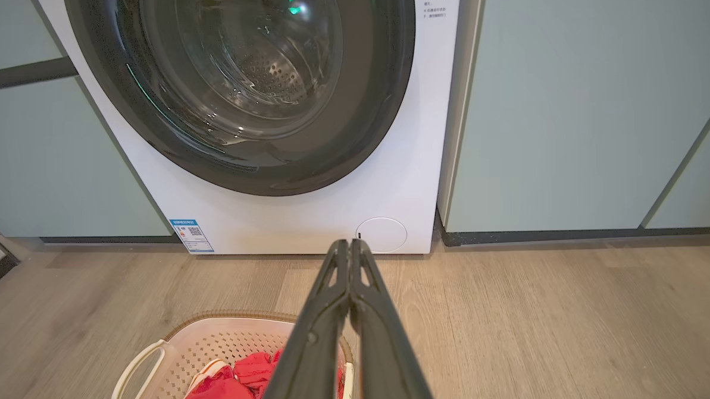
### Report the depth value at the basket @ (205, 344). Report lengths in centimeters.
about 47.6 cm

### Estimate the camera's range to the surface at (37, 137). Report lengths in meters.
about 0.555 m

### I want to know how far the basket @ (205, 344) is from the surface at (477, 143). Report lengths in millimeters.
about 586 mm

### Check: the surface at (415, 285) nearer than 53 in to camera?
yes

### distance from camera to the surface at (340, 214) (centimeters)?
about 62.8 cm

